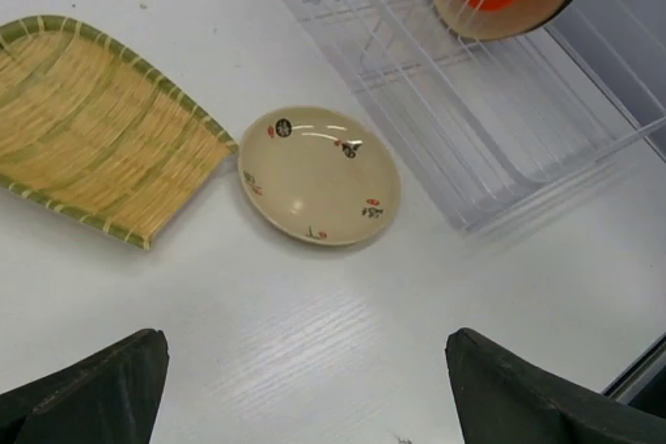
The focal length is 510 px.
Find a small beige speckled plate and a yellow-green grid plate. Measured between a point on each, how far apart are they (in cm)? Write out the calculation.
Small beige speckled plate: at (318, 174), depth ≈ 47.3 cm
Yellow-green grid plate: at (68, 122), depth ≈ 41.6 cm
Difference across the image ≈ 20.6 cm
Depth difference = 47.3 - 41.6 = 5.7 cm
Total distance = √(difference across the image² + depth difference²) = √(20.6² + 5.7²) = 21.4 cm
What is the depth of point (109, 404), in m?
0.109
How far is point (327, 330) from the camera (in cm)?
41.2
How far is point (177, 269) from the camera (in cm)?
39.7
